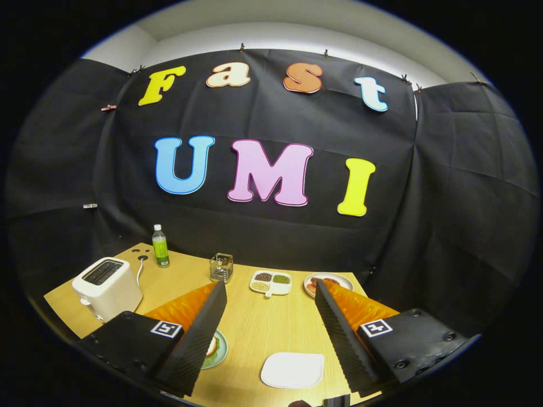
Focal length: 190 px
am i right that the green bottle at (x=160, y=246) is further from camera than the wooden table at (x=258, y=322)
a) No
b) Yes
b
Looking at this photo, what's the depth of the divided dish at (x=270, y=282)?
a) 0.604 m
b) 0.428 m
a
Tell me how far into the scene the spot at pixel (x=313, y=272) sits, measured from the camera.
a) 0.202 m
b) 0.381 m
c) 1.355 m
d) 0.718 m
d
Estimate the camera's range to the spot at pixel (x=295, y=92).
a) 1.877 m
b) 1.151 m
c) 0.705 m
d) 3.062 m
c
